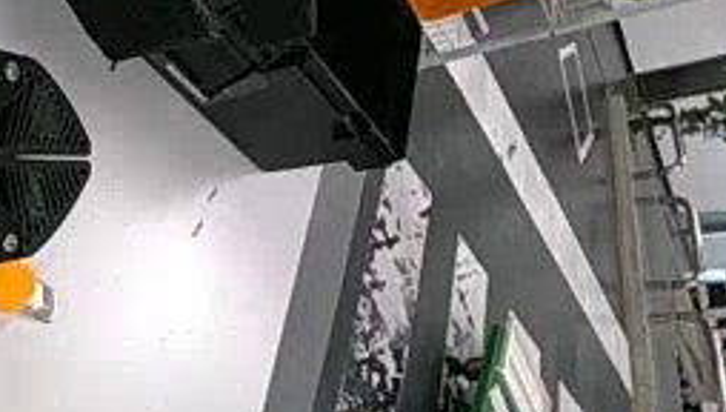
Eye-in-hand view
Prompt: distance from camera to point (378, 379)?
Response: about 226.0 cm

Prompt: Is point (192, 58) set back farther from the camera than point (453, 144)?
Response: nope

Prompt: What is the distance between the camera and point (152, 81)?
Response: about 48.7 cm

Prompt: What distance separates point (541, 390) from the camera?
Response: about 322.0 cm

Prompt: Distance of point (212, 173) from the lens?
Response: about 54.1 cm

